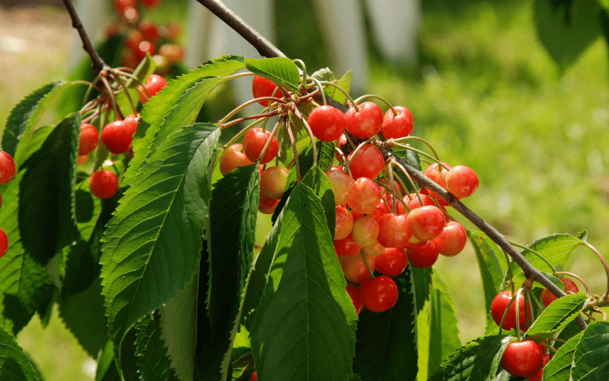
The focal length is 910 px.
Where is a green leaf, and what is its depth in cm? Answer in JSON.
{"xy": [157, 228], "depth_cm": 44.5}
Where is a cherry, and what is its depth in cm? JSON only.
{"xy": [522, 358], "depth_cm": 47.8}
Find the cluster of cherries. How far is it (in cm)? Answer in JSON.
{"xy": [365, 195], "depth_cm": 48.3}
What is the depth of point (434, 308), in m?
0.59
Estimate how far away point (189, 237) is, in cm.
44.1
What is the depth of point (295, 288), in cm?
44.9
